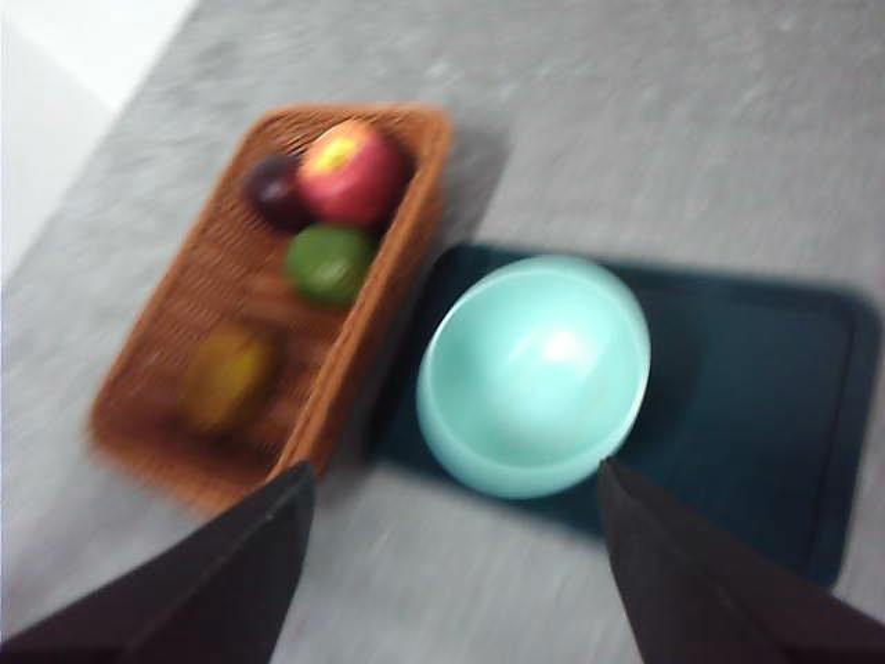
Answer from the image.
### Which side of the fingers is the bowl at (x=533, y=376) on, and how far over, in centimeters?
right: 4.8

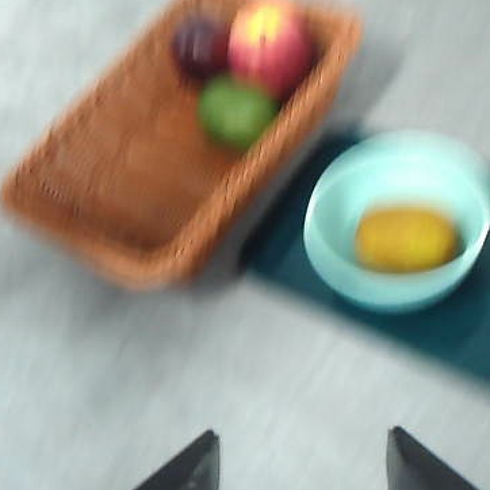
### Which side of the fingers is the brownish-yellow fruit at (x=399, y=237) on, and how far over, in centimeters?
right: 6.6

